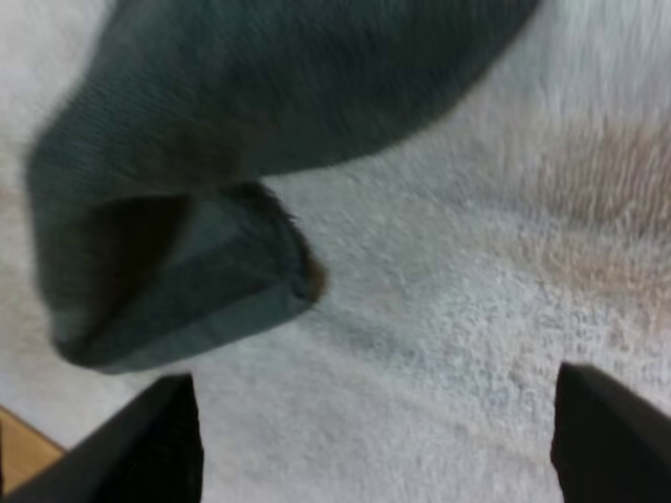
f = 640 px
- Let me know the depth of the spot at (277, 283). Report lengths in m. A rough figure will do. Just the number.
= 0.28
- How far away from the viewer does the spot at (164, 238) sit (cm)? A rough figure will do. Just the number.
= 31
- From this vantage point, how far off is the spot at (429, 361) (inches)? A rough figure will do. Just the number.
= 10
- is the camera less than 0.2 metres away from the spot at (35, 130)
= no
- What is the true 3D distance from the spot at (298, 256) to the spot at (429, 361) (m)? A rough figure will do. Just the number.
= 0.07
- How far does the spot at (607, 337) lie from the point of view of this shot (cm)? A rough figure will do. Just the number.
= 21
